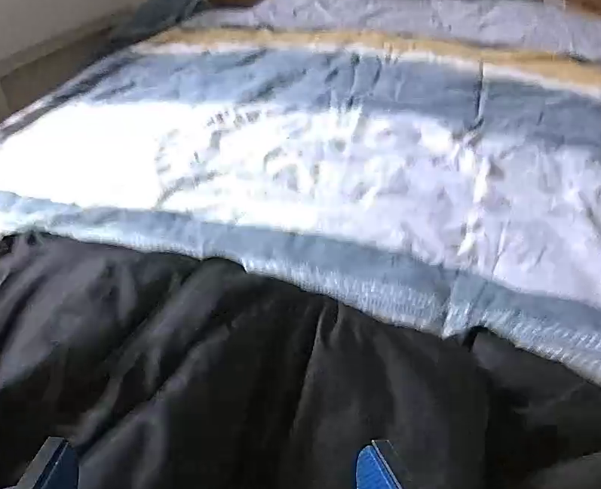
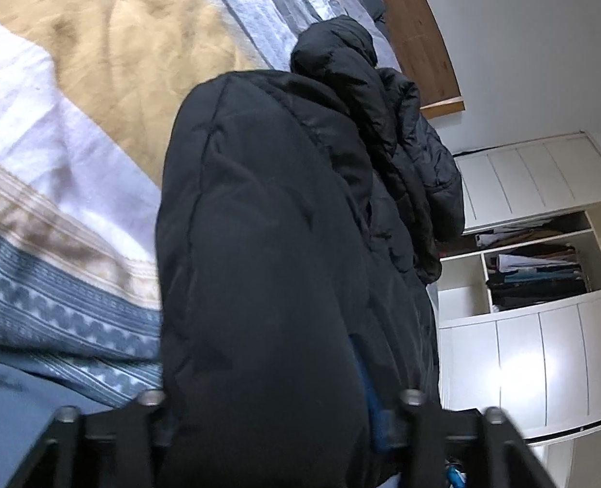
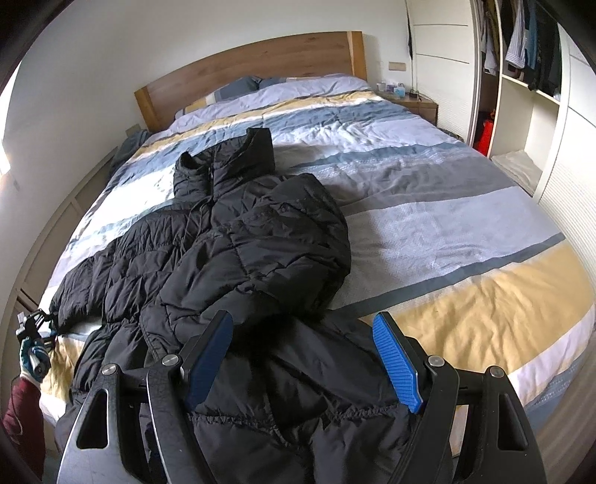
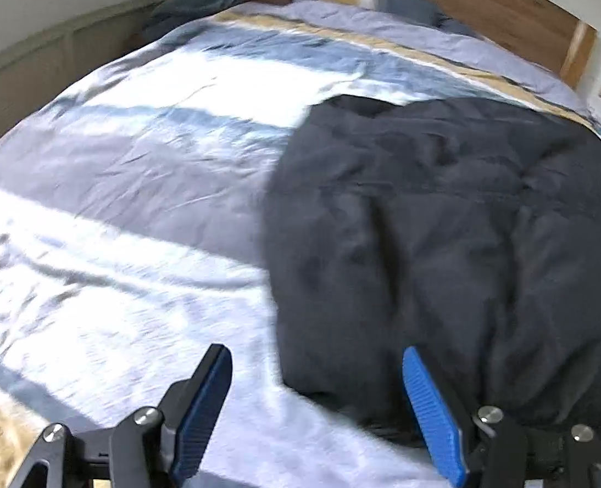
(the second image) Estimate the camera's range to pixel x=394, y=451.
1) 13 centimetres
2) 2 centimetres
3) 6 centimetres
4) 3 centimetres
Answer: 3
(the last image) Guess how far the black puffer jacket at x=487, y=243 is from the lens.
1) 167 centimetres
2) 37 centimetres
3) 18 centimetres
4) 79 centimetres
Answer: 3
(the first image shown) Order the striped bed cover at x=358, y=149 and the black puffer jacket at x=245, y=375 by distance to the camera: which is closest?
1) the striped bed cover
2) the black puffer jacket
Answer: 2
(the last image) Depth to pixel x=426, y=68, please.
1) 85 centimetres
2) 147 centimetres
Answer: 1
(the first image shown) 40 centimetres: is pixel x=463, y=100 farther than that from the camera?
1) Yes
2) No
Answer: 1
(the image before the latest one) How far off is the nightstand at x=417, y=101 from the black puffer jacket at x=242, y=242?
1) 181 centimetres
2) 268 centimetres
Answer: 1
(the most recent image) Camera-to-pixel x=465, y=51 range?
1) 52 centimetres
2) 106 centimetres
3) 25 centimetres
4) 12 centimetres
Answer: 2
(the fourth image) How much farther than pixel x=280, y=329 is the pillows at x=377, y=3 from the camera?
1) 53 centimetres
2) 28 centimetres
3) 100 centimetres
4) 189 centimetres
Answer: 3
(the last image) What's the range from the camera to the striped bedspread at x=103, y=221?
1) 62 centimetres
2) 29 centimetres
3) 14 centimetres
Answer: 2
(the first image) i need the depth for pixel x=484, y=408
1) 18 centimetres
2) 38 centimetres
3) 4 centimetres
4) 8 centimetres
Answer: 1
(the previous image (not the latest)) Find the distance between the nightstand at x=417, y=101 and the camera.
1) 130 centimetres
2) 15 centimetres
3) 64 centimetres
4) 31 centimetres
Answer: 1
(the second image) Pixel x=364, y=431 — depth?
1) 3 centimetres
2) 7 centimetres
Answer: 2
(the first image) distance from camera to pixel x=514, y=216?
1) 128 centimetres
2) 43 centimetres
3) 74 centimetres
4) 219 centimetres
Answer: 2
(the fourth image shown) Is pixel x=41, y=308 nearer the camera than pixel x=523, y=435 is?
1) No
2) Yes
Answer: 1
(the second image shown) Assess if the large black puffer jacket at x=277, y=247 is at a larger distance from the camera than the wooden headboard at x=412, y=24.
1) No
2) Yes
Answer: 1
